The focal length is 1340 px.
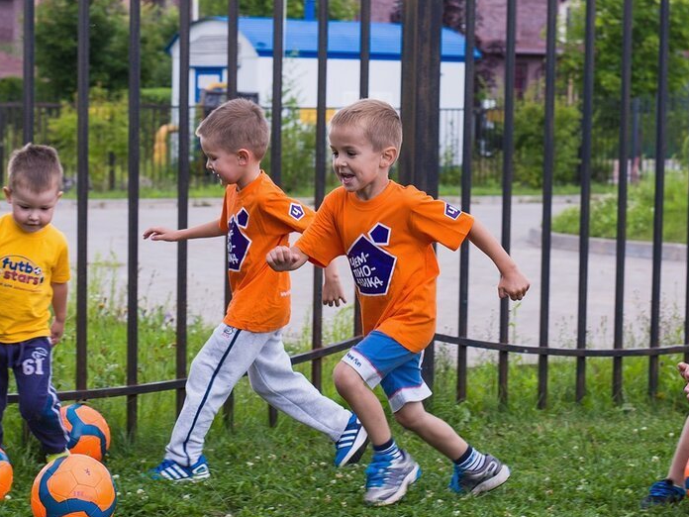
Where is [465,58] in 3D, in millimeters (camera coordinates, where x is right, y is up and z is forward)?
(501, 824, 5537)

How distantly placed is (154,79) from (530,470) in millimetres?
41363

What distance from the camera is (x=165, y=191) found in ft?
76.8

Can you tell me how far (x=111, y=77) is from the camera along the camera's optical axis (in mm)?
39259

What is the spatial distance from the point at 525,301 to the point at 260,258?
6.71 m

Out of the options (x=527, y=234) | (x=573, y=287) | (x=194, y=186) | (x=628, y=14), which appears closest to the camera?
(x=628, y=14)

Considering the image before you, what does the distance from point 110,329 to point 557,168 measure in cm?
2006

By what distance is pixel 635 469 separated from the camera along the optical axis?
16.6ft

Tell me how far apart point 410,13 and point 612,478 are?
2.17m

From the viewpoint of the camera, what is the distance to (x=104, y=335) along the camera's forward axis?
26.0 feet

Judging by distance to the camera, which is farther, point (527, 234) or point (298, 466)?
point (527, 234)

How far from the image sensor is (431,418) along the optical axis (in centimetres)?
467

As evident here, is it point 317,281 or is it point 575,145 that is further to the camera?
point 575,145

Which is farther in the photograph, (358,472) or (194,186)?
(194,186)

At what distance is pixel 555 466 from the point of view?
5.14m

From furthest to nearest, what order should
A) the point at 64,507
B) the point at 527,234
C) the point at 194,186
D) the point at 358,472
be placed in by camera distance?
the point at 194,186
the point at 527,234
the point at 358,472
the point at 64,507

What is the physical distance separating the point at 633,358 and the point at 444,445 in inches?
101

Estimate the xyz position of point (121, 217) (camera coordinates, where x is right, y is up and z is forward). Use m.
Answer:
(-3.34, 0.61, 20.26)

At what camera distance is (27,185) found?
475 cm

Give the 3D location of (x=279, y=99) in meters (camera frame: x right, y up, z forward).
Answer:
(-0.26, 0.65, 5.51)

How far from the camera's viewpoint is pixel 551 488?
4788 mm

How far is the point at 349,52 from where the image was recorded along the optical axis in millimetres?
26641

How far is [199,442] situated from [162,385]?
41 cm
